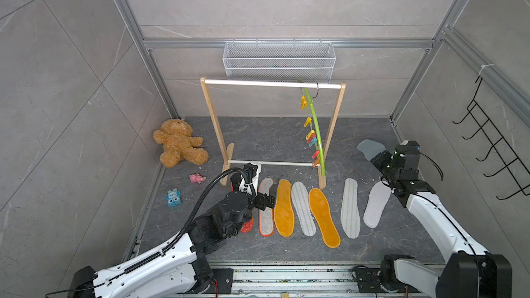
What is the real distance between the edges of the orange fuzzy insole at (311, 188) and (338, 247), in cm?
23.5
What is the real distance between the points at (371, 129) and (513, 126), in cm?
56.6
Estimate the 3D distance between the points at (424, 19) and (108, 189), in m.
1.309
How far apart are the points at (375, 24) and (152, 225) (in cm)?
116.1
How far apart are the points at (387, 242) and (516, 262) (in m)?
0.332
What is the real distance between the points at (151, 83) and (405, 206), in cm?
110.4
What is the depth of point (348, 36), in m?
0.934
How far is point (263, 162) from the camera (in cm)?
105.0
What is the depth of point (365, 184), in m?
0.985
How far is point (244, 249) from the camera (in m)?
0.822
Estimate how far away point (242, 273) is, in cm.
77.2
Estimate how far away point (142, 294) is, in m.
0.519
